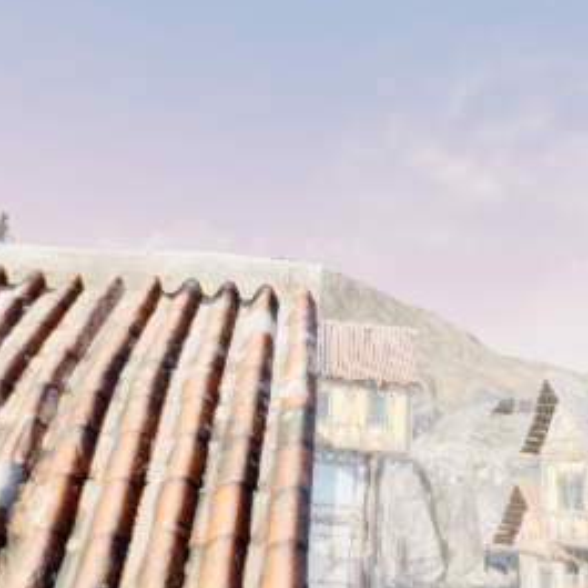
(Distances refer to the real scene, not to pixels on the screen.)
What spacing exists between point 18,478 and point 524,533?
33.6 metres

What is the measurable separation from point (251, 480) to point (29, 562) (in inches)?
27.9

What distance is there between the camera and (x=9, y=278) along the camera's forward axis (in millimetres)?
3473

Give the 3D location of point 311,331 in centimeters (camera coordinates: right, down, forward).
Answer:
(8, 17, 323)

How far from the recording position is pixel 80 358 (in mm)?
2958

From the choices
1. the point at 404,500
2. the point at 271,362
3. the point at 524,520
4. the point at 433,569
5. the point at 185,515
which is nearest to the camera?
the point at 185,515

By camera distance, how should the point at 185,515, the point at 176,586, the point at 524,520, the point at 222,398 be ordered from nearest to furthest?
the point at 176,586
the point at 185,515
the point at 222,398
the point at 524,520

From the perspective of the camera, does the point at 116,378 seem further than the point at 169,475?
Yes

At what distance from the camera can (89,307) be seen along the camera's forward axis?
3.21m

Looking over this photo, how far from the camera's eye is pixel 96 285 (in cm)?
348

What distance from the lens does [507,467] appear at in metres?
63.9

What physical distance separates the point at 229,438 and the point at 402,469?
6876cm

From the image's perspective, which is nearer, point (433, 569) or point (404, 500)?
point (433, 569)

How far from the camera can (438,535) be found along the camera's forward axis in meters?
64.3

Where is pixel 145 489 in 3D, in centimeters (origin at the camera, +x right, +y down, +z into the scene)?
(-49, 64, 239)

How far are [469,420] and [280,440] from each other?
71.9 m

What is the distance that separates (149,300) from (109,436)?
0.89 metres

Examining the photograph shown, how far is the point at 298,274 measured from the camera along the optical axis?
3568 mm

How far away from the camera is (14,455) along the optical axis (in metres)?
2.38

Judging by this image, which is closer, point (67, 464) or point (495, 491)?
point (67, 464)

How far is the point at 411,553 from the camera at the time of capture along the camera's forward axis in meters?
63.9

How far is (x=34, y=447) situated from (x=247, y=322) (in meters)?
1.13

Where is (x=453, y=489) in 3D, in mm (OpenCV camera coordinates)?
(14784, 17918, 66972)
